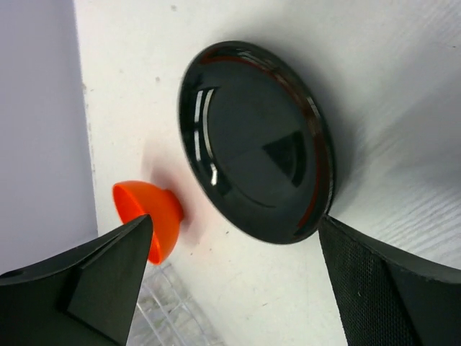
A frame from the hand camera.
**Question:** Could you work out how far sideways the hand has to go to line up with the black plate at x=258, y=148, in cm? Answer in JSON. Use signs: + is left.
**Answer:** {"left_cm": -2}

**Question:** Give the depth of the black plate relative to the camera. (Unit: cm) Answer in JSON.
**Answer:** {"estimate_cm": 21}

